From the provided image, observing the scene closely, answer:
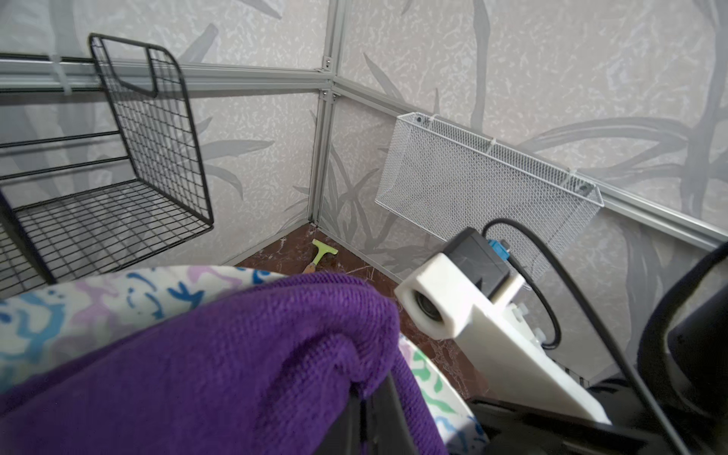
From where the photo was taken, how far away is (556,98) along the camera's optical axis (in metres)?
0.436

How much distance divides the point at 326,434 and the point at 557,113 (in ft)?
1.852

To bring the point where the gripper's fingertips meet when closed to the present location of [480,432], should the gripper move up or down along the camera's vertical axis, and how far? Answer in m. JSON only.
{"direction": "down", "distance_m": 0.029}

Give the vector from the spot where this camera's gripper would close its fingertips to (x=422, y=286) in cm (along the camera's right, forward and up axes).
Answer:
(2.6, 1.8, 2.5)

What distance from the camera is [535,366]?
0.341 feet

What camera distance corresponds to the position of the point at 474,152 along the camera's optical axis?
50.4cm

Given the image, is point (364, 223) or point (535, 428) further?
point (364, 223)

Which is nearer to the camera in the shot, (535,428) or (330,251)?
(535,428)

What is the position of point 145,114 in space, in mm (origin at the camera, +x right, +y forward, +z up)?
(-292, 342, 140)

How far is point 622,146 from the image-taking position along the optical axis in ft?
1.359

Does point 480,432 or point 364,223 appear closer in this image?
point 480,432

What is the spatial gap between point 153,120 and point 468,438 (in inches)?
18.32

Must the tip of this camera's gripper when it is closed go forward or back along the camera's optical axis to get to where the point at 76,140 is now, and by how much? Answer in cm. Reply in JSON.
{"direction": "forward", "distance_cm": 20.7}

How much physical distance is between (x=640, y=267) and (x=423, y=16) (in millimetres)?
591

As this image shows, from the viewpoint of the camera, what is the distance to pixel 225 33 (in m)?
0.417

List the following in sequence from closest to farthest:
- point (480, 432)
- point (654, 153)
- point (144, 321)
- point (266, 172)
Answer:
point (144, 321) < point (480, 432) < point (654, 153) < point (266, 172)

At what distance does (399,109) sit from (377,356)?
1.869ft

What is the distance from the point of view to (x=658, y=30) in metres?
0.353

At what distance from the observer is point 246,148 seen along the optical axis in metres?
0.548

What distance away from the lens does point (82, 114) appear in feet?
0.993

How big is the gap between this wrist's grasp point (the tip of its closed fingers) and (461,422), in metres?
0.049

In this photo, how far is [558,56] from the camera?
41.6 centimetres

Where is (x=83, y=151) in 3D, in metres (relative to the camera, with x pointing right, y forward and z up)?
(-0.340, 0.310, 0.085)

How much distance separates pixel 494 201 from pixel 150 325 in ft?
1.848

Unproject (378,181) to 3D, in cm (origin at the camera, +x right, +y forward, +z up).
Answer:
(4.3, 68.7, 11.2)

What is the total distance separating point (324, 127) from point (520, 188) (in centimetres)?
48.2

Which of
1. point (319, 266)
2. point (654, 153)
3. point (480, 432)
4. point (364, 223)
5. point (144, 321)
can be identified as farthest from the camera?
point (364, 223)
